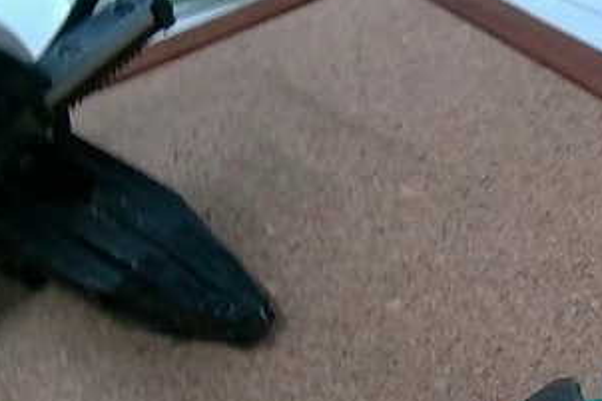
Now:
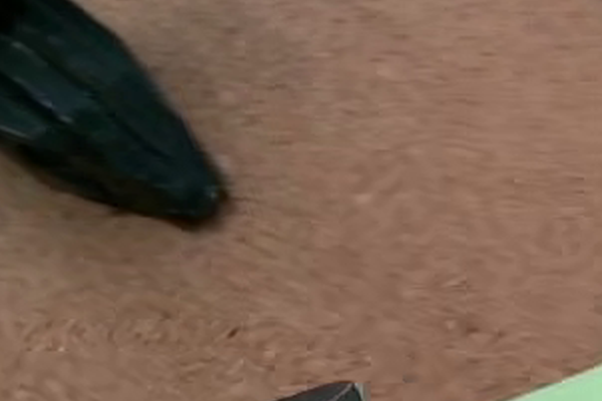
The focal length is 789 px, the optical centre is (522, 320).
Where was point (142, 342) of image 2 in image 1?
out of view
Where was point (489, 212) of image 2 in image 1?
[506, 304]
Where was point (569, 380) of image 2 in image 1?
out of view
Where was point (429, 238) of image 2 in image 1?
[455, 333]
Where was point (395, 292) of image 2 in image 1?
[428, 384]
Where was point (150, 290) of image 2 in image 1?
out of view
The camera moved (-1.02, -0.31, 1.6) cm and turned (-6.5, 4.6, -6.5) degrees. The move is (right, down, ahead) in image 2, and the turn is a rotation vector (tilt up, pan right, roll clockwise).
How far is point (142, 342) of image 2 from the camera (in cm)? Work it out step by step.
Same point in image 1: out of view, so can't triangulate
Estimated depth ≈ 15.0 cm
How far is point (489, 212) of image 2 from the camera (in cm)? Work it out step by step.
Same point in image 1: (506, 304)
Lens distortion: small
Without the rotation = (506, 304) rotated by (6.5, -4.6, 6.5) degrees = (449, 208)
Shift in x = 449 − 489 = -40 px
Pixels from centre = 449 − 522 = -73 px
Depth = (focal length × move right − pixels from centre × move ahead) / shift = (789 × (-1.02) − (-73) × 1.6) / (-40) = (-804.78 − (-116.8)) / (-40) = -687.98 / (-40) = 17.2 cm
